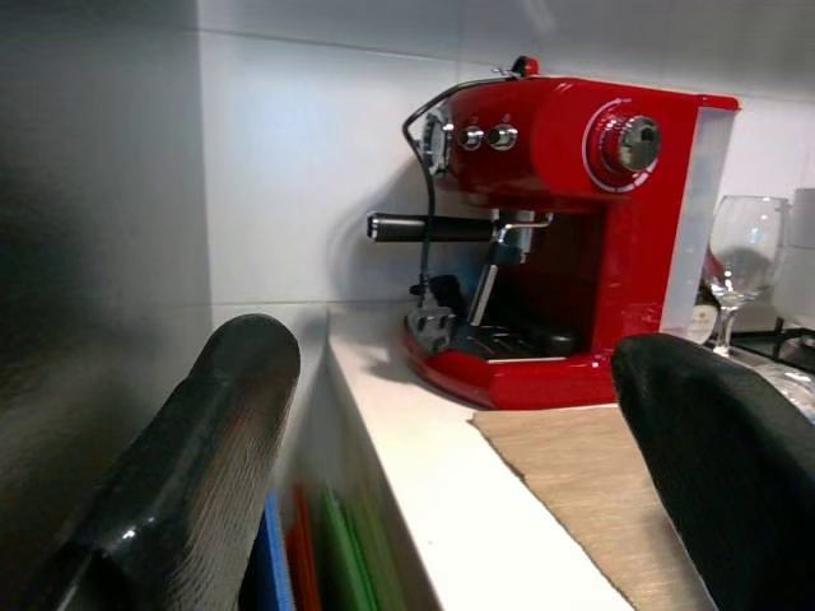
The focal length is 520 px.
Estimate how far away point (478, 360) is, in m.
0.440
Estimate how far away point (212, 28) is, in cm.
50.4
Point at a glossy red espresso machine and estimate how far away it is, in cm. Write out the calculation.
Location: (595, 175)
Opposite edges: (497, 407), (572, 78)
Span in pixels = sqrt((572 - 497)**2 + (407 - 78)**2) = 337 px
True span ~ 26.3 cm
Distance from the camera = focal length * true span / span in pixels = 520 * 26.3 / 337 = 40.6 cm
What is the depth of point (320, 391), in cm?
63.0
